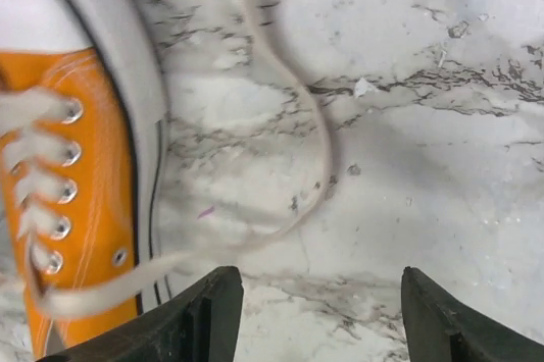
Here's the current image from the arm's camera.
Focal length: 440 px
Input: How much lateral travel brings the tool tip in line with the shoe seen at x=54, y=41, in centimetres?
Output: left: 10.0 centimetres
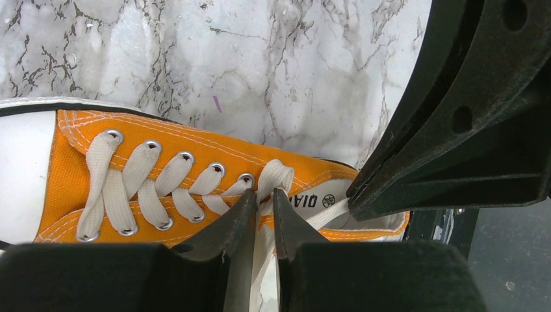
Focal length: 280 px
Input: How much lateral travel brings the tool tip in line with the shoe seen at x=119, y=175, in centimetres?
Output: left: 6.6 centimetres
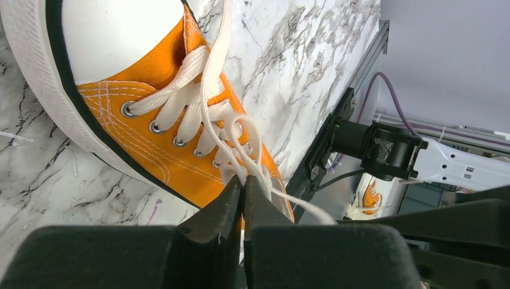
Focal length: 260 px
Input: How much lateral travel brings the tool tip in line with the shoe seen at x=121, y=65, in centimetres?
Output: left: 4.9 centimetres
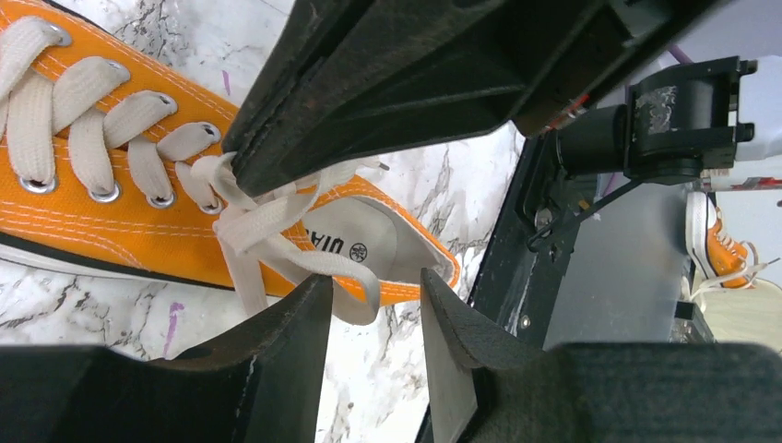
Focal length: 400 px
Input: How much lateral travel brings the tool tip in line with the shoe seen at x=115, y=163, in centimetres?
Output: left: 8.6 centimetres
